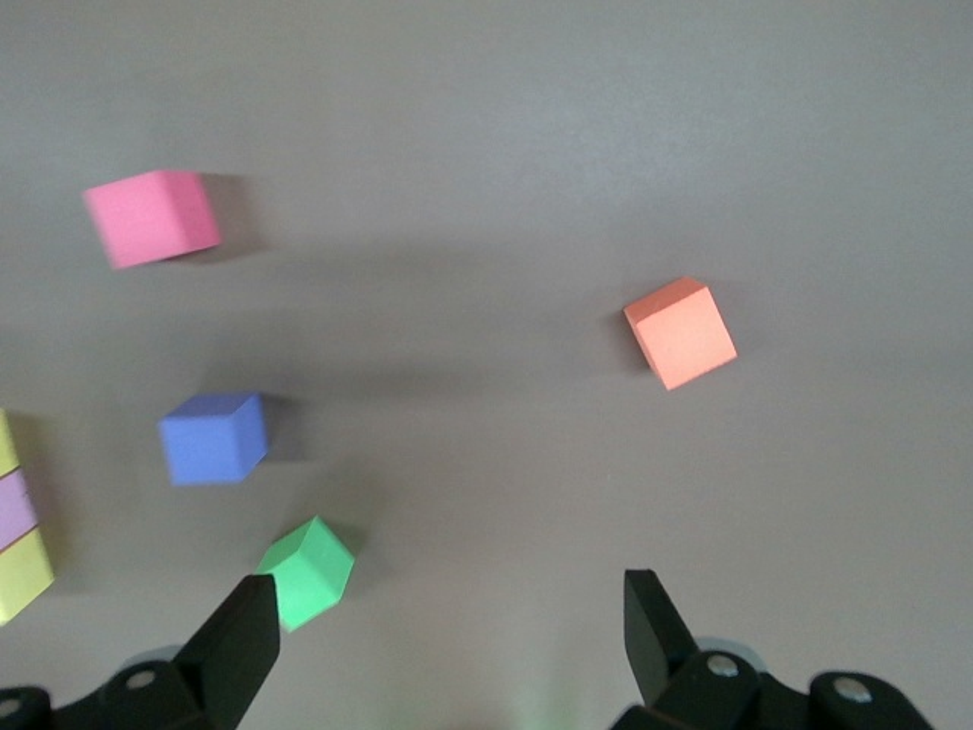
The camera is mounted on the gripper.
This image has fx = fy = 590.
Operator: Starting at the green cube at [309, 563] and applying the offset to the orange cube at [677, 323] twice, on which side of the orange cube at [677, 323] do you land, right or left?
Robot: right
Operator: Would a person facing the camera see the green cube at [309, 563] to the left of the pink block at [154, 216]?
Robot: yes
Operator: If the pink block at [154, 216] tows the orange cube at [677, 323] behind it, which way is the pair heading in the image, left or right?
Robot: left
